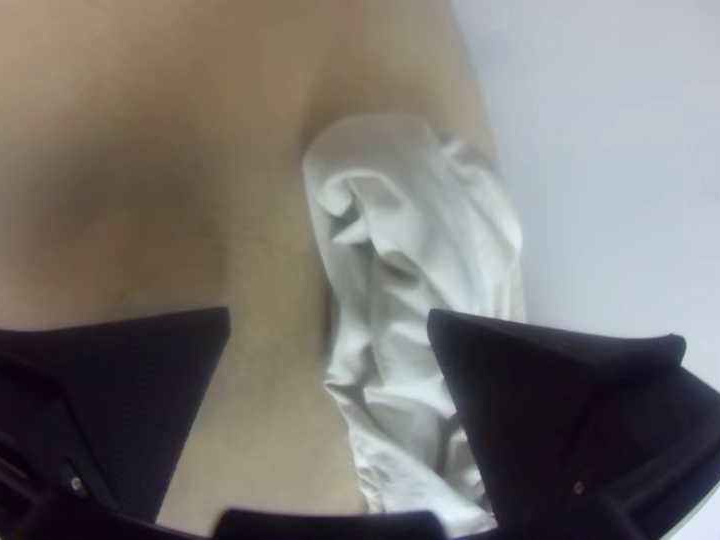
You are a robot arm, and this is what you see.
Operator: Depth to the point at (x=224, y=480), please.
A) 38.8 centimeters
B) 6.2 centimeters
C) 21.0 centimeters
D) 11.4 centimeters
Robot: D
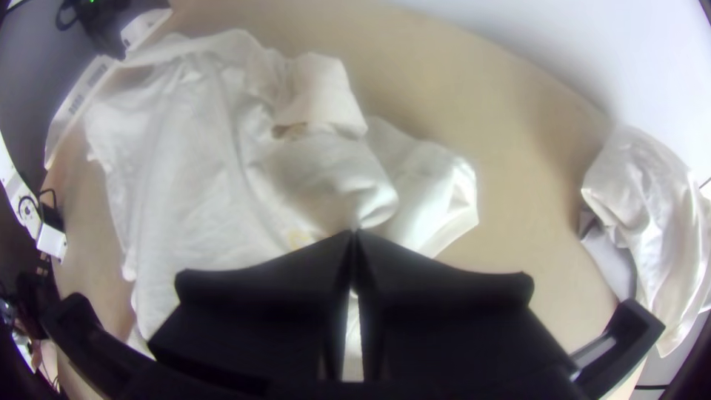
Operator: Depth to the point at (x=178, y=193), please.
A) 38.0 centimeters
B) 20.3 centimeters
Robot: B
